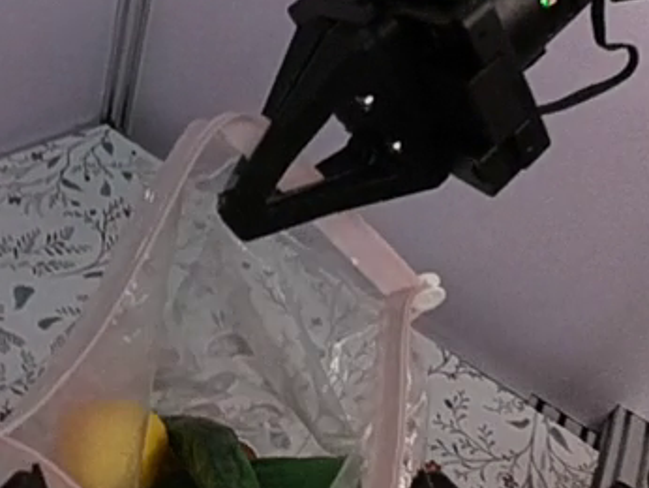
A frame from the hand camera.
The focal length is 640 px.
> Compute the norm of the vector from pixel 507,15 to pixel 436,363.
A: 166.8 centimetres
B: 46.4 centimetres
C: 87.9 centimetres
D: 24.4 centimetres
B
> Which is further into the scene, pixel 507,15 or pixel 610,115?
A: pixel 610,115
B: pixel 507,15
A
> the depth at pixel 436,363?
A: 62.5 centimetres
B: 93.4 centimetres
A
> Is pixel 21,297 less than 22 centimetres away from where the picture was taken?
A: No
B: Yes
A
> What's the distance from my viewpoint to pixel 627,209?
A: 57.7 centimetres
B: 97.2 centimetres
A
> How far does pixel 102,40 lie from the point of view of this shot?
A: 132.6 centimetres
B: 73.9 centimetres
C: 41.2 centimetres
D: 237.7 centimetres
B
> What distance separates pixel 634,411 from the camera?
A: 92.4 centimetres
B: 32.1 centimetres
C: 64.9 centimetres
D: 45.6 centimetres
C
